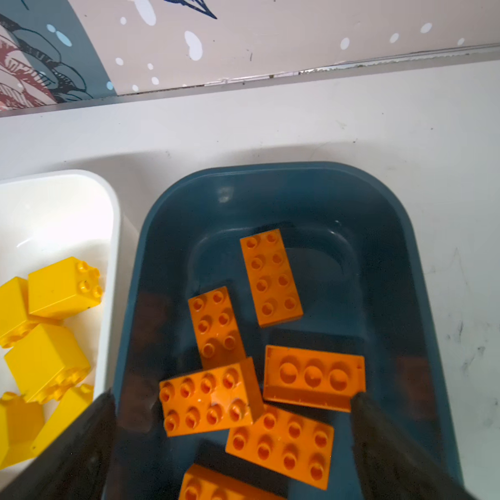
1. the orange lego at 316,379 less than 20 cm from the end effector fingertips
yes
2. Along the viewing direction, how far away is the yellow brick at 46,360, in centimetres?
19.8
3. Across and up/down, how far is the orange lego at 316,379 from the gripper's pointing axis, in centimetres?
5.4 right, 6.7 down
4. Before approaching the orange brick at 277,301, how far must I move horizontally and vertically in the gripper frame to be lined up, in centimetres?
3.1 right, 3.3 down
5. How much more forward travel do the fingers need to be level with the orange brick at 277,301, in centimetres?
10.1
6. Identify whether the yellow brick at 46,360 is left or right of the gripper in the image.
left
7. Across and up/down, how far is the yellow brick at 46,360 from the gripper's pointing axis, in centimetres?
13.2 left, 6.7 down
